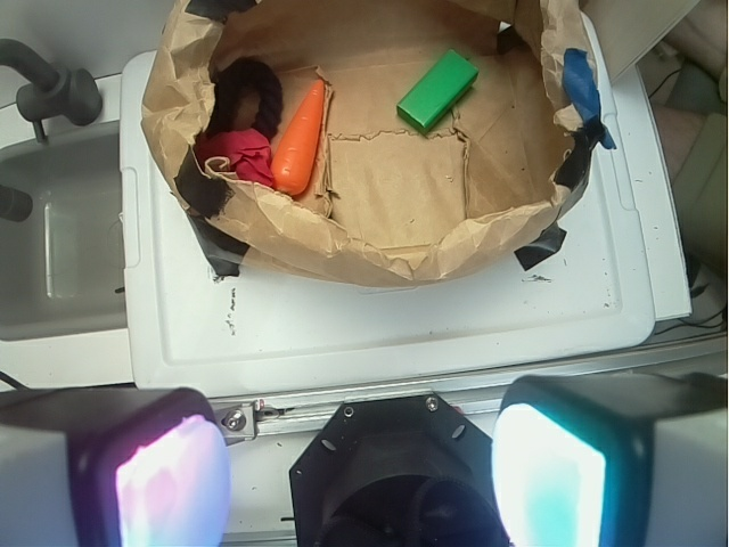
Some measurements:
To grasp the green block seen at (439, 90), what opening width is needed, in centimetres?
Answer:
3.1 cm.
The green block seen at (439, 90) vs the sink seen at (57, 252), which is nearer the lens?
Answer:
The green block.
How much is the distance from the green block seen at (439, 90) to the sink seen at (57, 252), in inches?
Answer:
14.5 in.
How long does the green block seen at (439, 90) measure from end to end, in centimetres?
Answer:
6.7 cm.
